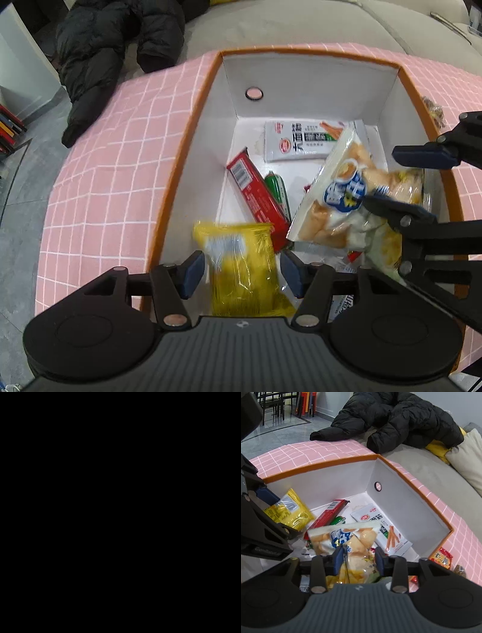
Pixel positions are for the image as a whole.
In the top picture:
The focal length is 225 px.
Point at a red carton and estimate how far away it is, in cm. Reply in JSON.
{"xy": [256, 193], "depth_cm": 22.6}
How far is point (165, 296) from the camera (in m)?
0.07
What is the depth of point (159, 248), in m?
0.13
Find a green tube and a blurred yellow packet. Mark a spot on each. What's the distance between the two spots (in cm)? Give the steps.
Green tube: at (277, 190), depth ≈ 23.3 cm
Blurred yellow packet: at (241, 256), depth ≈ 14.4 cm
Offset in the image plane ≈ 6.1 cm
Depth offset = 23.3 − 14.4 = 8.9 cm
Distance = √(offset in the image plane² + depth offset²) = √(6.1² + 8.9²) = 10.8 cm
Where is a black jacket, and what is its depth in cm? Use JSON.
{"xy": [115, 51], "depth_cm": 38.7}
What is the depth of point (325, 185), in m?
0.16
